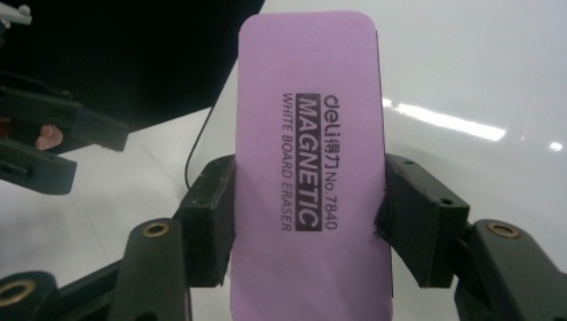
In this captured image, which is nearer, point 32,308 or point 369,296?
point 32,308

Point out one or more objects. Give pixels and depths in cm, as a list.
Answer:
- purple magnetic whiteboard eraser (308, 166): 8.9 cm

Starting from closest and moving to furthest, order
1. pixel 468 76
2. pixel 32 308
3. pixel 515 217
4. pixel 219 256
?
pixel 32 308, pixel 219 256, pixel 515 217, pixel 468 76

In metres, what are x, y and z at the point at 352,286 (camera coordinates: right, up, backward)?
(0.020, -0.037, -0.085)

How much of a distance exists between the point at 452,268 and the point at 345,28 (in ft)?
0.245

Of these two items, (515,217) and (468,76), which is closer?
(515,217)

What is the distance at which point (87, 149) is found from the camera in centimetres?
42.5

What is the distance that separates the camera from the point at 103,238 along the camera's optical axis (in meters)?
0.275

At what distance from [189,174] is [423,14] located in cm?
24.1

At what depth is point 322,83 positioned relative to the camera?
92mm

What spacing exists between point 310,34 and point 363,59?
0.019m

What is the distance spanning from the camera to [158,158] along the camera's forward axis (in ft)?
1.306

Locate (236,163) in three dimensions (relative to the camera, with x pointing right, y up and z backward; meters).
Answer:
(-0.015, -0.001, -0.091)

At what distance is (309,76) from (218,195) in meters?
0.048

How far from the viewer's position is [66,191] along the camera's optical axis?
0.165 m

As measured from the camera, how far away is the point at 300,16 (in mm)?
95

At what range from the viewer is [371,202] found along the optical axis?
88mm

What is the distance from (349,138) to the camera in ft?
0.294
